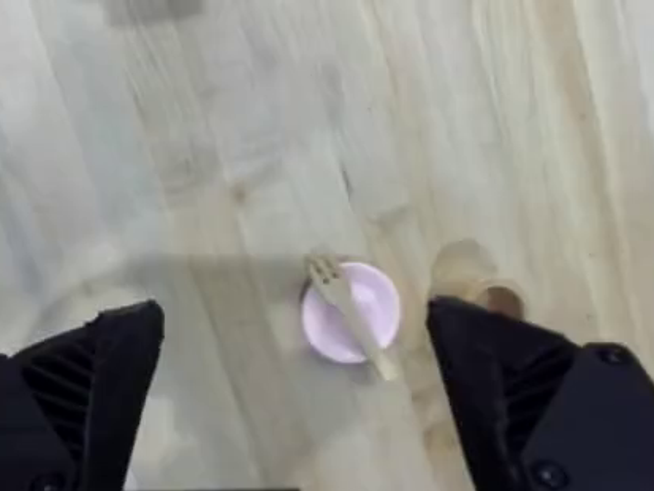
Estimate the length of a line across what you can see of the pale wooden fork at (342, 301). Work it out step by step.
Real size ≈ 11.7 cm
Edge pixels: (313, 252), (390, 380)
Apparent size = sqrt((390 - 313)^2 + (380 - 252)^2) = 149 px
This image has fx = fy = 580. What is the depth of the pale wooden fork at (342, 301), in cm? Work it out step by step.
Distance from the camera = focal length * real size / apparent size = 580 * 11.7 / 149 = 45.5 cm
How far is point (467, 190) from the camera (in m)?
0.48
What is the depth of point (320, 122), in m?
0.45
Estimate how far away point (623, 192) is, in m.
0.51
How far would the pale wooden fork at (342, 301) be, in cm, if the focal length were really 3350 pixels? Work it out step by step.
Distance from the camera = focal length * real size / apparent size = 3350 * 11.7 / 149 = 263.1 cm
